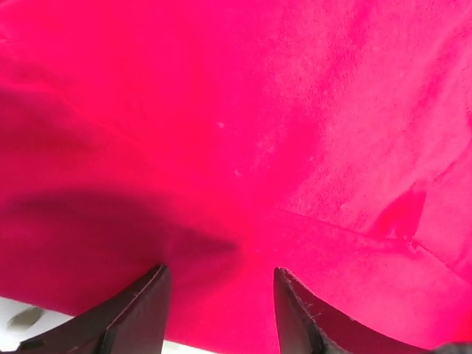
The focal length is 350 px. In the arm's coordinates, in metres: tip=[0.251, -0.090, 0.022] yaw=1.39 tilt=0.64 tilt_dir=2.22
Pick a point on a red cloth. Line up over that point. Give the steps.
Red cloth: at (222, 141)
Where the gripper would land: (208, 259)
Offset right in the picture: about 0.006 m
Offset up in the picture: about 0.054 m
Picture right, in the arm's axes = (cos(yaw), sin(yaw)) = (cos(1.39), sin(1.39)) = (0.180, 0.984)
Picture up, in the arm's axes = (-sin(yaw), cos(yaw)) = (-0.984, 0.180)
Move = offset right * picture right + offset up * picture up = 0.006 * (0.180, 0.984) + 0.054 * (-0.984, 0.180) = (-0.052, 0.016) m
New position = tip + move = (0.251, -0.090) + (-0.052, 0.016) = (0.199, -0.074) m
Distance to move = sqrt((-0.052)^2 + 0.016^2) = 0.054 m
Already lined up (within 0.02 m)? 0.054 >= 0.02, so no
